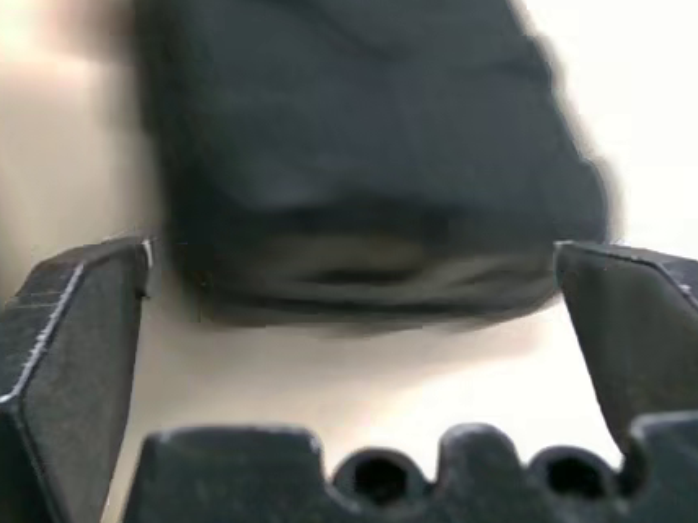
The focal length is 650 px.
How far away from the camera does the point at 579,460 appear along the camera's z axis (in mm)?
63

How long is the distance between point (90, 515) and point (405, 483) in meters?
0.04

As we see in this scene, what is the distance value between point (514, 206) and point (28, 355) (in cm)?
14.0

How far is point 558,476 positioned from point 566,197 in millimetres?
127

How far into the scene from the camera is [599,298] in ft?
0.31

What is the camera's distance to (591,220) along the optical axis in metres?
0.19

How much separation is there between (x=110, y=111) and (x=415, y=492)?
16.5 cm

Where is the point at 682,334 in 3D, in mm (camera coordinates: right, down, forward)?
(37, 8, 75)

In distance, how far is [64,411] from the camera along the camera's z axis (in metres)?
0.07

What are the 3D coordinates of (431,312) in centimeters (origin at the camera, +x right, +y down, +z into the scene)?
(2.6, 1.6, 20.6)

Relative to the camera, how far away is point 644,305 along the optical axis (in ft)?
0.27

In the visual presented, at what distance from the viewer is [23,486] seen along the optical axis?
0.06 meters

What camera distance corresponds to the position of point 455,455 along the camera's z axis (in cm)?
6.1

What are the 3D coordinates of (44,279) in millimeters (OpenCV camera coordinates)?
(-35, 2, 73)

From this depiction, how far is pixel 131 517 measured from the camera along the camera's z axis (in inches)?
2.14

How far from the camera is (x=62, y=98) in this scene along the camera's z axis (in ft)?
0.60

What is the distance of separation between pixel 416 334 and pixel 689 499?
15.3cm

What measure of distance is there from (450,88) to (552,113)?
0.110 feet
